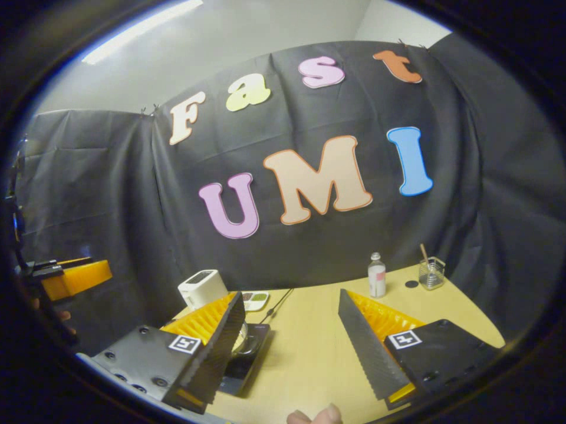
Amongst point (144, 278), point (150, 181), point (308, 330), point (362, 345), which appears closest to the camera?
point (362, 345)

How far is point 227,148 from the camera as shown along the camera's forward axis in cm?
77.7

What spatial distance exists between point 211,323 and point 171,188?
38.54 inches

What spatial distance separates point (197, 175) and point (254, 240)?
17.45 inches

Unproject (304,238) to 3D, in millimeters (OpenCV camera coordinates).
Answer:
(86, 120, 751)

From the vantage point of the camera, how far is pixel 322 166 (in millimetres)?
698

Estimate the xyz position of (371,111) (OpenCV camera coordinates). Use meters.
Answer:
(0.362, -0.481, 0.619)

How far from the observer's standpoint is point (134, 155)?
2.647 feet

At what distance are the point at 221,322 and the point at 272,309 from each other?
630mm

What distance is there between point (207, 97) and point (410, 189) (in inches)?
43.15

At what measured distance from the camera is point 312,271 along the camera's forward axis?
2.508 ft

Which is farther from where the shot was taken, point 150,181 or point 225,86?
point 150,181

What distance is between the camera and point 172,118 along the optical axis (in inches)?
33.48

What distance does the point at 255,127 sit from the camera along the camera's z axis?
740 mm

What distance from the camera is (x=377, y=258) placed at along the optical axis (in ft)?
1.827

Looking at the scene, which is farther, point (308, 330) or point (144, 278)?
point (144, 278)

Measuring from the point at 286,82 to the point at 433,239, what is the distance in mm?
1042

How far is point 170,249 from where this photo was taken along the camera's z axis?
0.911 metres

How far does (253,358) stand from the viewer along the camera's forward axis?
339mm

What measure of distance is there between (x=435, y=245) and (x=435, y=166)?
1.276 ft

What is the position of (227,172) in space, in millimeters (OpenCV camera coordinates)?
(-242, -198, 789)

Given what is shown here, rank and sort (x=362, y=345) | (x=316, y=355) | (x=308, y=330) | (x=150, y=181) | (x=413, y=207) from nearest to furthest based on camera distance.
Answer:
(x=362, y=345) < (x=316, y=355) < (x=308, y=330) < (x=413, y=207) < (x=150, y=181)

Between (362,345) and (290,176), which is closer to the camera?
(362,345)
